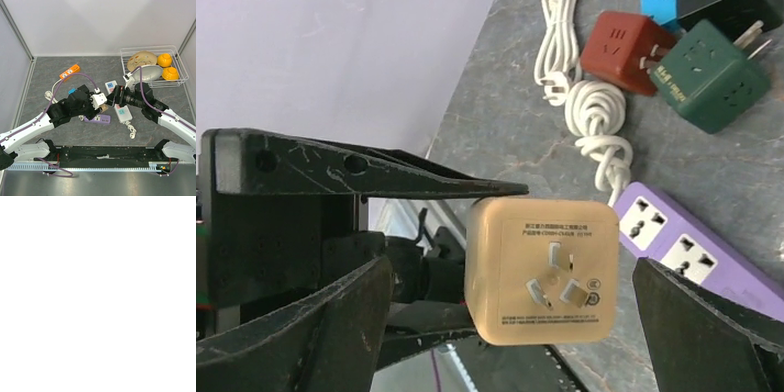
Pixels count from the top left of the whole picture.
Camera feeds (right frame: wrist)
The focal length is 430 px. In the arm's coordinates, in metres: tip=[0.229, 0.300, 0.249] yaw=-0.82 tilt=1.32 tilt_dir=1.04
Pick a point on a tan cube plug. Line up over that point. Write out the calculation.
Tan cube plug: pixel (543, 270)
Going straight down, the gripper lands at: (556, 274)
Offset right in the image ≈ -0.004 m
Offset up in the image ≈ 0.001 m
Image right, in the arm's axes = (cos(yaw), sin(yaw)) = (cos(-0.82), sin(-0.82)) = (0.682, -0.731)
Image up, in the arm's axes = (-sin(yaw), cos(yaw)) = (0.731, 0.682)
Move = offset right × image right + offset up × image up = -0.004 × (0.682, -0.731) + 0.001 × (0.731, 0.682) = (-0.002, 0.004) m
Target = tip + move = (0.229, 0.300) + (-0.002, 0.004) = (0.227, 0.304) m
Length of the move = √((-0.002)² + 0.004²) = 0.004 m
Already lined up (within 0.02 m)? 0.004 < 0.02, so yes
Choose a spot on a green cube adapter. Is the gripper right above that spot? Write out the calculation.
Green cube adapter: pixel (716, 74)
Going straight down, the gripper lands at: (556, 274)
Offset right in the image ≈ 0.015 m
Offset up in the image ≈ 0.154 m
Image right, in the arm's axes = (cos(yaw), sin(yaw)) = (cos(-0.82), sin(-0.82)) = (0.682, -0.731)
Image up, in the arm's axes = (-sin(yaw), cos(yaw)) = (0.731, 0.682)
Move = offset right × image right + offset up × image up = 0.015 × (0.682, -0.731) + 0.154 × (0.731, 0.682) = (0.123, 0.094) m
Target = tip + move = (0.229, 0.300) + (0.123, 0.094) = (0.352, 0.394) m
Length of the move = √(0.123² + 0.094²) = 0.155 m
Lined up (within 0.02 m)? 0.155 ≥ 0.02, so no
